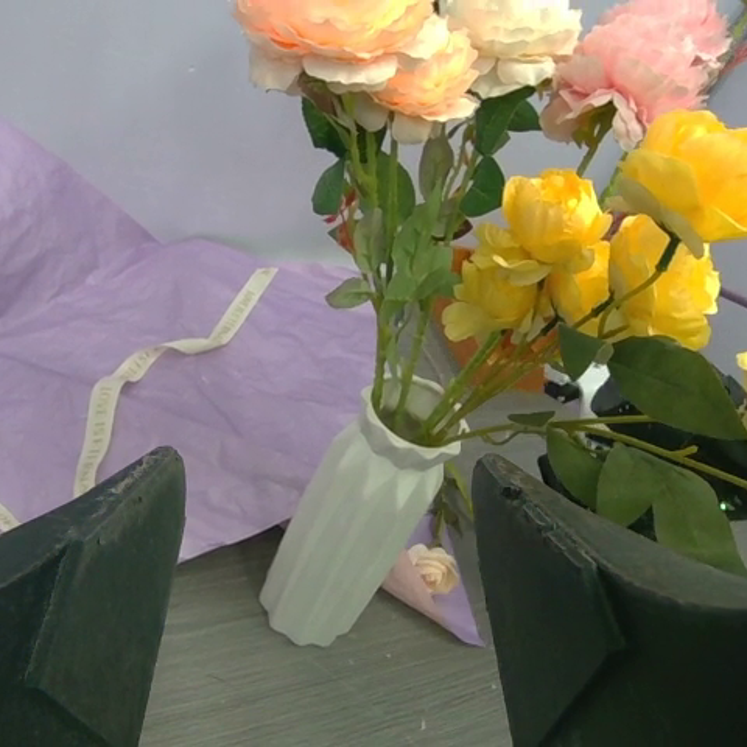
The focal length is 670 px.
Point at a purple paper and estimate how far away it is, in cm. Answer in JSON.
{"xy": [58, 288], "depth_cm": 72.7}
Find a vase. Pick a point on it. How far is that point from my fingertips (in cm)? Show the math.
Where the fingertips would meet: pixel (324, 459), depth ≈ 14.9 cm
Vase: pixel (375, 483), depth ≈ 41.3 cm
Forward = object depth - fingertip depth = 41.3 - 14.9 = 26.4 cm
Right of the fingertips ≈ 2.7 cm
Down from the fingertips ≈ 4.6 cm
Distance = sqrt(forward^2 + right^2 + down^2) = sqrt(26.4^2 + 2.7^2 + 4.6^2) = 26.9 cm
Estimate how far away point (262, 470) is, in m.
0.629
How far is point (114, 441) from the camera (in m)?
0.564
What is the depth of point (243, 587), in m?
0.556
